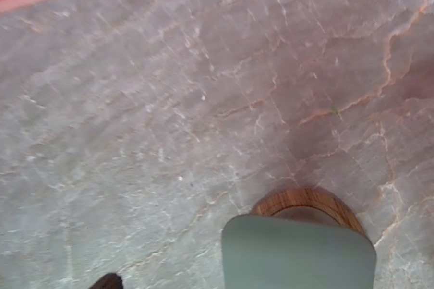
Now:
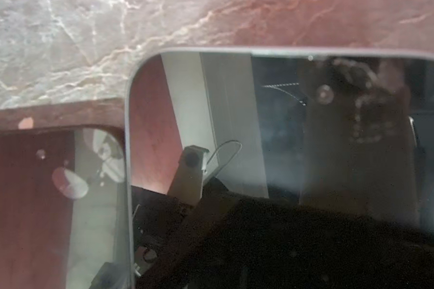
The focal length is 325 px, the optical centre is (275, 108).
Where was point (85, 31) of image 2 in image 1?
out of view
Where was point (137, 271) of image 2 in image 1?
moved
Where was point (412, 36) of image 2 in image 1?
[203, 262]
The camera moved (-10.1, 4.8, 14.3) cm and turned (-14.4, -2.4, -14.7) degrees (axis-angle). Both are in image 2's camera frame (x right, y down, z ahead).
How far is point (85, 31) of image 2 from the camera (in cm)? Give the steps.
Match in image 1: out of view, so can't triangulate
Depth ≈ 11.2 cm
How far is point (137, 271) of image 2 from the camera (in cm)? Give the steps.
Match in image 1: it moved, so can't triangulate
Depth ≈ 7.7 cm
